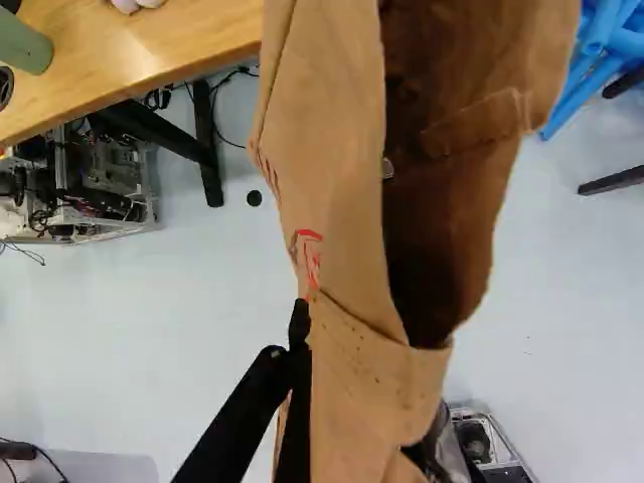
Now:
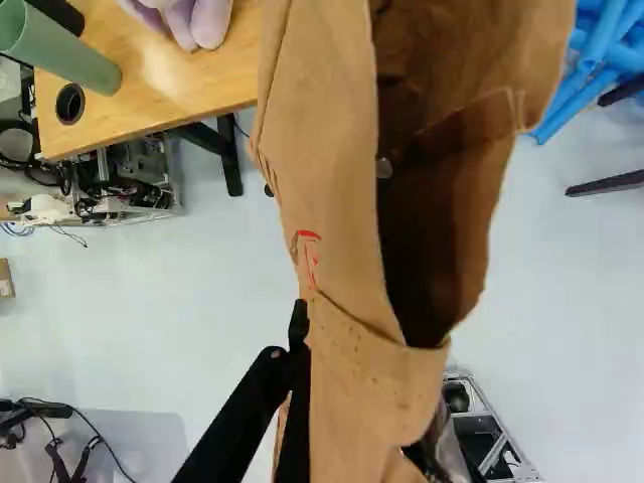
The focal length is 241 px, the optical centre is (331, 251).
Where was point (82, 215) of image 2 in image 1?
[37, 229]
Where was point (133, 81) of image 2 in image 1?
[66, 54]
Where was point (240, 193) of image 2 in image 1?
[221, 204]
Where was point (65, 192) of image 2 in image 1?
[19, 203]
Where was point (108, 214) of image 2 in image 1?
[72, 229]
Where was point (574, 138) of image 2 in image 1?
[579, 133]
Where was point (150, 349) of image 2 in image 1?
[120, 382]
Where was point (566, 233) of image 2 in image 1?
[581, 236]
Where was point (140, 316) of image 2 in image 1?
[109, 344]
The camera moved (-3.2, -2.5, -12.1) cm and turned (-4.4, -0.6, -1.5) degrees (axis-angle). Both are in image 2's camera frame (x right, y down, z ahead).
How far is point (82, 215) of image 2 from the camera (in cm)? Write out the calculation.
Same point in image 1: (37, 229)
Lens distortion: too large to triangulate
Depth ~ 90.7 cm
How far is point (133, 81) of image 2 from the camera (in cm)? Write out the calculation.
Same point in image 1: (66, 54)
Lens distortion: too large to triangulate
Depth ~ 48.3 cm
